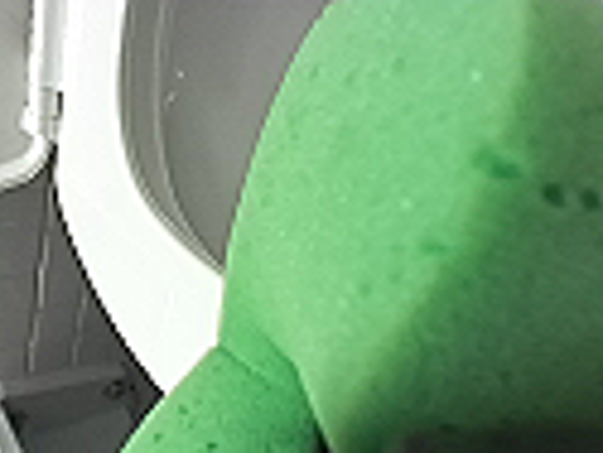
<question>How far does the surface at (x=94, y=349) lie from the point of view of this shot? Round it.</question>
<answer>0.89 metres.</answer>
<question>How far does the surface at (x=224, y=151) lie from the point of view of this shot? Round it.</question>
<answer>0.34 metres.</answer>
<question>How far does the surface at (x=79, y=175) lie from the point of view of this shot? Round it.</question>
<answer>0.30 metres.</answer>
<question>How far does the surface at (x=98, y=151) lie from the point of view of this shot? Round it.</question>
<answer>0.29 metres.</answer>
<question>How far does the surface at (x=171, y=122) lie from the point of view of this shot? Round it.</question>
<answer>0.33 metres.</answer>
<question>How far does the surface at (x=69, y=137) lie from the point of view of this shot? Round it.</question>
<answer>0.31 metres.</answer>
